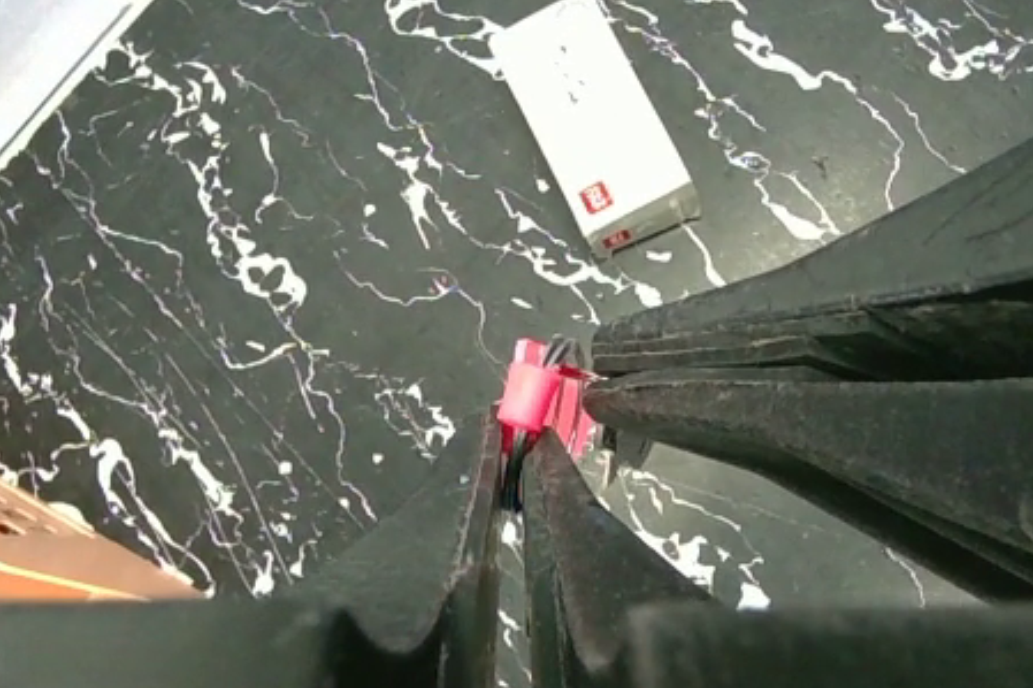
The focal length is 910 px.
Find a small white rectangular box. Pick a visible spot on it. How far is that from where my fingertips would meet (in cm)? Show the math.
Where the fingertips would meet: pixel (512, 424), depth ≈ 14.9 cm
Small white rectangular box: pixel (615, 159), depth ≈ 40.1 cm
Forward = object depth - fingertip depth = 40.1 - 14.9 = 25.2 cm
Right of the fingertips ≈ 4.3 cm
Down from the fingertips ≈ -8.5 cm
Distance = √(forward² + right² + down²) = √(25.2² + 4.3² + (-8.5)²) = 26.9 cm
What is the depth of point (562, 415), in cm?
13.6
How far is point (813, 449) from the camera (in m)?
0.102
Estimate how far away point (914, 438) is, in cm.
9.1
